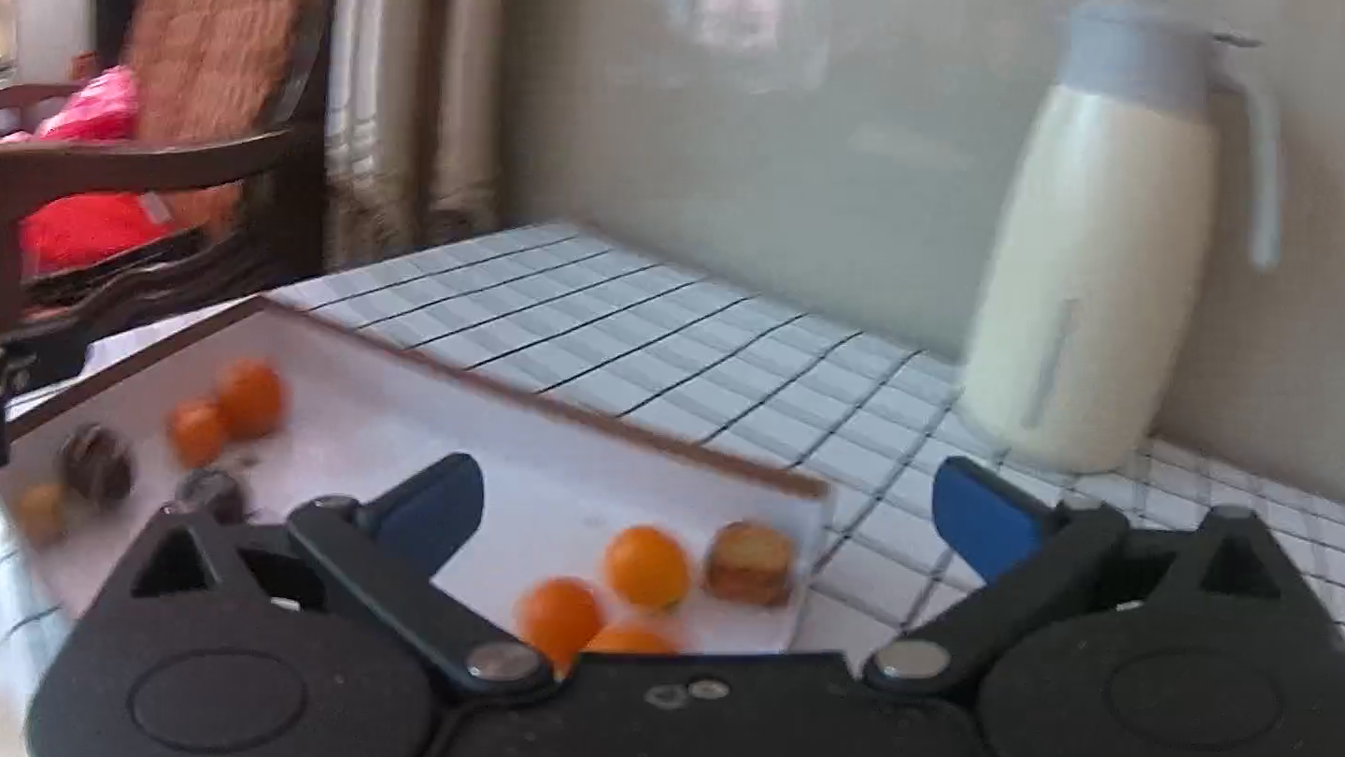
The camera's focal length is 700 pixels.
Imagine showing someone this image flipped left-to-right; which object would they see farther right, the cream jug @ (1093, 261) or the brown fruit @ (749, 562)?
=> the brown fruit
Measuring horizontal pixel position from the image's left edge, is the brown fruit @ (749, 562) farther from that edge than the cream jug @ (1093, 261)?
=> no
